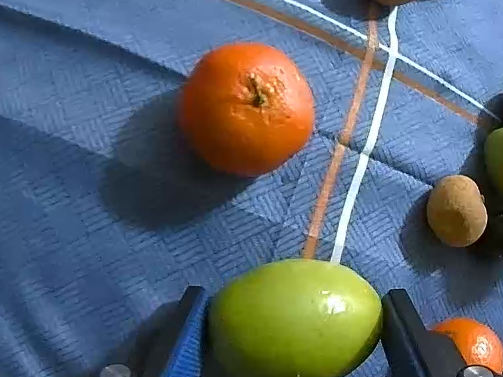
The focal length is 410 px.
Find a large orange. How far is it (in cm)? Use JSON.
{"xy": [246, 112], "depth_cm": 10.5}
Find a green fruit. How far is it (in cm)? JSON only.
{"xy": [290, 325], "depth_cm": 9.7}
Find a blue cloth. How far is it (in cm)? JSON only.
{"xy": [16, 202], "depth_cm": 10.9}
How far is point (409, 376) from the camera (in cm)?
8.5
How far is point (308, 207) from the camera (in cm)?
13.8
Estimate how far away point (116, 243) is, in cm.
11.8
